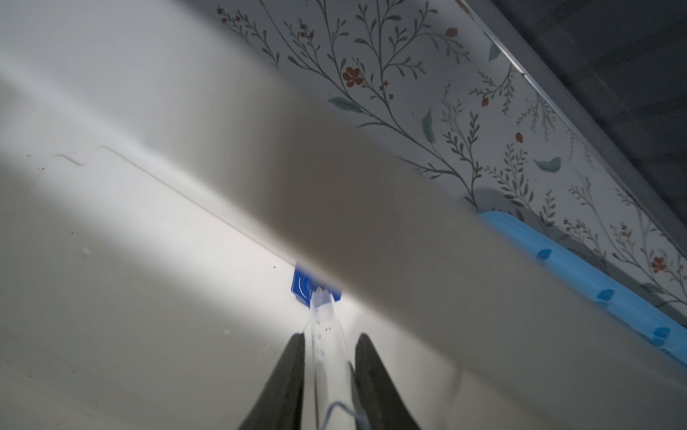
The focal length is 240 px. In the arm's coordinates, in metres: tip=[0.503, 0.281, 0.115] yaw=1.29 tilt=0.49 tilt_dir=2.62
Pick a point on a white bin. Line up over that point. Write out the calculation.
White bin: at (149, 260)
Spot straight below the gripper: (328, 347)
Error right in the picture ≈ -0.119 m
Error up in the picture ≈ 0.017 m
Picture right, in the arm's axes = (cos(yaw), sin(yaw)) = (cos(1.29), sin(1.29)) = (0.277, 0.961)
Picture up, in the arm's axes = (-sin(yaw), cos(yaw)) = (-0.961, 0.277)
Move = error right × picture right + error up × picture up = -0.119 × (0.277, 0.961) + 0.017 × (-0.961, 0.277) = (-0.049, -0.110) m
New position = tip + move = (0.503, 0.281) + (-0.049, -0.110) = (0.454, 0.171) m
Distance to move = √((-0.049)² + (-0.110)²) = 0.120 m
Lined up before the move (within 0.02 m)? 0.120 ≥ 0.02, so no
